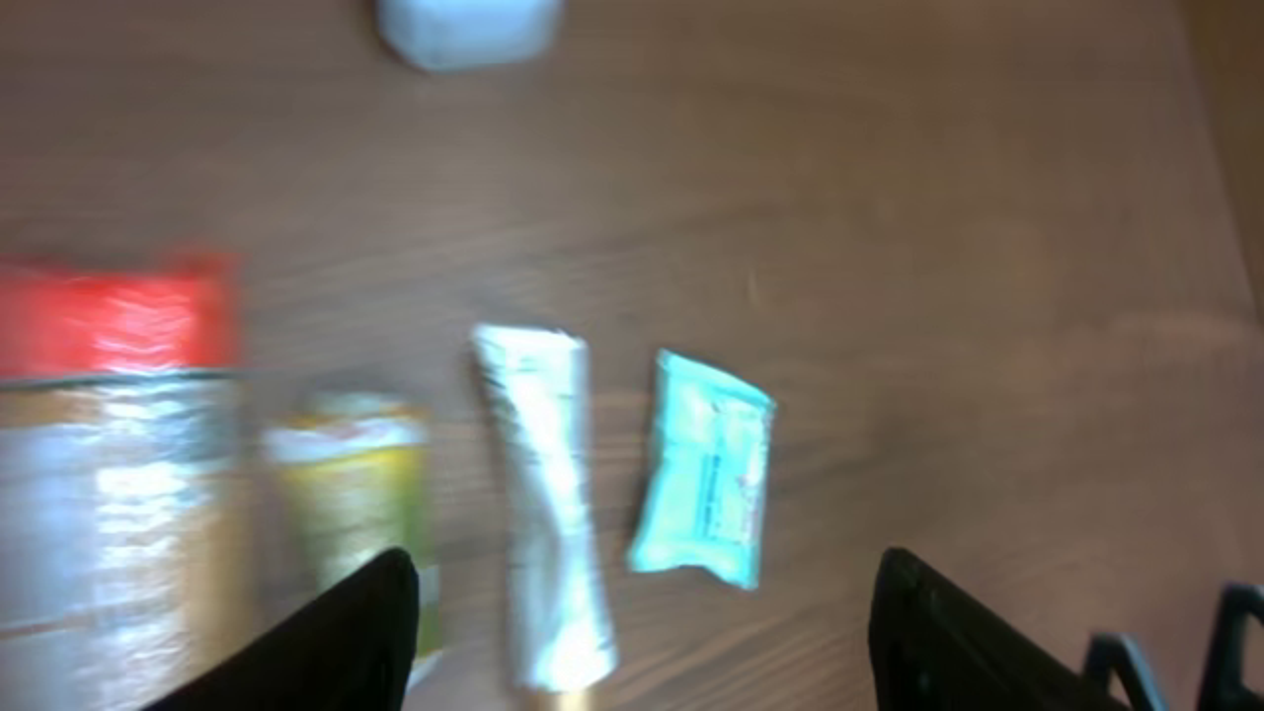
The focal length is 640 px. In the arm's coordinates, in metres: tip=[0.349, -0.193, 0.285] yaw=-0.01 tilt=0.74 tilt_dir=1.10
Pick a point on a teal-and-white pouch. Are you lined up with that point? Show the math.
Teal-and-white pouch: at (713, 417)
Going straight down, the gripper lands at: (437, 505)
Gap right in the image ≈ 0.158 m
Gap up in the image ≈ 0.053 m
Image right, in the arm's axes = (cos(yaw), sin(yaw)) = (cos(-0.01), sin(-0.01)) = (1.000, -0.010)
Image up, in the arm's axes = (-sin(yaw), cos(yaw)) = (0.010, 1.000)
Move = gap right × image right + gap up × image up = 0.158 × (1.000, -0.010) + 0.053 × (0.010, 1.000) = (0.159, 0.051) m
Goal = tip + move = (0.349, -0.193) + (0.159, 0.051) = (0.508, -0.142) m
Length of the move = √(0.159² + 0.051²) = 0.167 m
Lined up (within 0.02 m)? 0.167 ≥ 0.02, so no
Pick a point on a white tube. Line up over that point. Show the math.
White tube: at (534, 358)
Going straight down, the gripper lands at: (437, 505)
Gap right in the image ≈ 0.042 m
Gap up in the image ≈ 0.080 m
Image right, in the arm's axes = (cos(yaw), sin(yaw)) = (cos(-0.01), sin(-0.01)) = (1.000, -0.010)
Image up, in the arm's axes = (-sin(yaw), cos(yaw)) = (0.010, 1.000)
Move = gap right × image right + gap up × image up = 0.042 × (1.000, -0.010) + 0.080 × (0.010, 1.000) = (0.043, 0.080) m
Goal = tip + move = (0.349, -0.193) + (0.043, 0.080) = (0.392, -0.113) m
Length of the move = √(0.043² + 0.080²) = 0.091 m
Already lined up (within 0.02 m)? 0.091 ≥ 0.02, so no
